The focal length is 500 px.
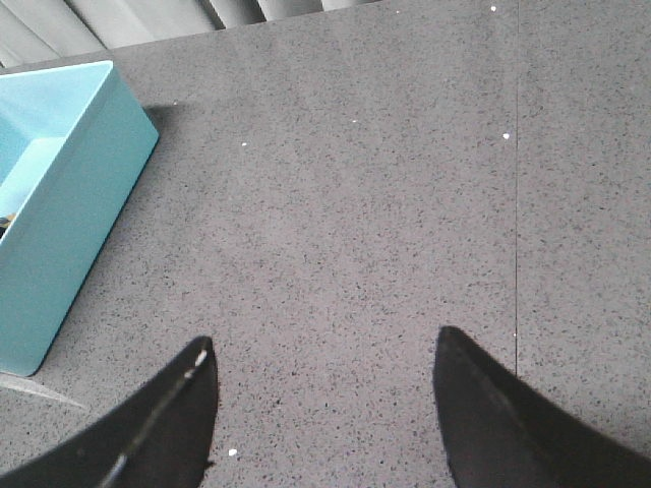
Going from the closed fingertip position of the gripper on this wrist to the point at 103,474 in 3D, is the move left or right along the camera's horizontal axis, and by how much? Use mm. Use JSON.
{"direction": "left", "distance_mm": 31}

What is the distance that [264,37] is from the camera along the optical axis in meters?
0.647

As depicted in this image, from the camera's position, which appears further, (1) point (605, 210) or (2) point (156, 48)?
(2) point (156, 48)

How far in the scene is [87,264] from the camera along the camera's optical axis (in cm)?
50.3

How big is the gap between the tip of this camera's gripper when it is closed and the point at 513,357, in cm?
26.0

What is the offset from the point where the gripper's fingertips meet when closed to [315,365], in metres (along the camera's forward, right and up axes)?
(0.263, -0.008, -0.069)

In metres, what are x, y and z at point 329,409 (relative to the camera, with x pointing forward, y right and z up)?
(0.358, 0.005, -0.126)

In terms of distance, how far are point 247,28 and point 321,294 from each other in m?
0.424

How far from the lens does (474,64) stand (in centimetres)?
50.0

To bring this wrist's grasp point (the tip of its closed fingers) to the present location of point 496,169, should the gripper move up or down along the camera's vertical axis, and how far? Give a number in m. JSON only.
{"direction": "up", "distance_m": 0.085}

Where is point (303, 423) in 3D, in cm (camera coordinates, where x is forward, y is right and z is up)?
(35.9, -1.3, -13.6)

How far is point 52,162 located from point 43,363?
0.185m

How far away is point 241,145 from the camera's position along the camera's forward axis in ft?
1.790

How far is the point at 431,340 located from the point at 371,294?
60mm

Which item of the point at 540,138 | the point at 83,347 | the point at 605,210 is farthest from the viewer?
the point at 83,347

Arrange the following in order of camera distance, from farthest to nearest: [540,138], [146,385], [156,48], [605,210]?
[156,48], [540,138], [605,210], [146,385]

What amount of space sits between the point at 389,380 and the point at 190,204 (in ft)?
0.919

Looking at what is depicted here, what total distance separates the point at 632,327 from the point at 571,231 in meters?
0.080

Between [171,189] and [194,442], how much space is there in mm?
477

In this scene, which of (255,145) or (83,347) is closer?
(83,347)

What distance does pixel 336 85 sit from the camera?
55.0cm

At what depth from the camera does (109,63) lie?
0.519 m

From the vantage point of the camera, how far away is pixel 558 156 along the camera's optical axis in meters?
0.412

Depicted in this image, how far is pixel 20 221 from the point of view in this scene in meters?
0.428

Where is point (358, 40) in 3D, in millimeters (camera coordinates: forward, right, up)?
(582, 42, 222)

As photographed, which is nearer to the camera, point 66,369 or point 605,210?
point 605,210

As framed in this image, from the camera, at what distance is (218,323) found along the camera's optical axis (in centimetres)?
42.8
